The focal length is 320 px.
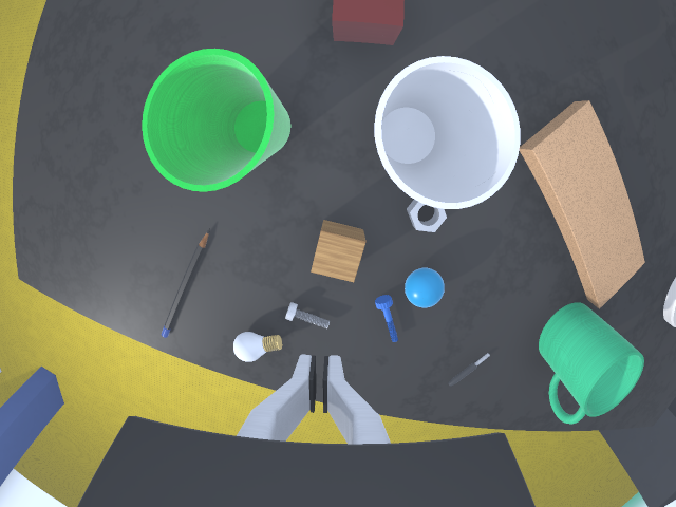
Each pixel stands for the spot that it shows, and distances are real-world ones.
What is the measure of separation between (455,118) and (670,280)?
39.7 centimetres

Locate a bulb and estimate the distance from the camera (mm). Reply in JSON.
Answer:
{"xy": [255, 345], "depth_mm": 267}

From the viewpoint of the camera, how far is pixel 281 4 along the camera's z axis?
0.194 meters

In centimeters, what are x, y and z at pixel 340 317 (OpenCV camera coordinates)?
(0.2, 5.6, 28.2)

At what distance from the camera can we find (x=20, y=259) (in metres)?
0.270

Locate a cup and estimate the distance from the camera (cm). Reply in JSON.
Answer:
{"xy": [447, 132], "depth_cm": 20.3}

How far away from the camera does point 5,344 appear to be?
3.848 ft

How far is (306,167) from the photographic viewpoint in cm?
23.9

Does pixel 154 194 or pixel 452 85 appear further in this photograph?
pixel 154 194

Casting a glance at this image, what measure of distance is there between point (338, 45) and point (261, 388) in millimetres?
1174

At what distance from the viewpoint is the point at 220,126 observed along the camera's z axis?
201 mm

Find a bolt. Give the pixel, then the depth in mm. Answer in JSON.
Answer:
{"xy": [305, 316], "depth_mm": 271}

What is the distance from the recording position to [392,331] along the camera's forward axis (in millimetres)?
275

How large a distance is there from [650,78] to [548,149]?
7.75 inches

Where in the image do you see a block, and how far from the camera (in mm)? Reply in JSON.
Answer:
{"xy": [338, 250], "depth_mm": 227}

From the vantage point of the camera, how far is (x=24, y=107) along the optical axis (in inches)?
8.23

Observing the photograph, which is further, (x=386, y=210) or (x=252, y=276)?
(x=252, y=276)

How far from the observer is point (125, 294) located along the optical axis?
0.279 meters

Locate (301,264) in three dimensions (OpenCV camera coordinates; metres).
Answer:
(-0.030, 0.009, 0.265)

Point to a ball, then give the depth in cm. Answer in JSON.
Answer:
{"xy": [424, 287], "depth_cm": 23.8}

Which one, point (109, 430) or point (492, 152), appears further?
point (109, 430)

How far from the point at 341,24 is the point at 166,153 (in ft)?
0.436

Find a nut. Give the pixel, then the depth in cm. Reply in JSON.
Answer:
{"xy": [428, 224], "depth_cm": 24.2}
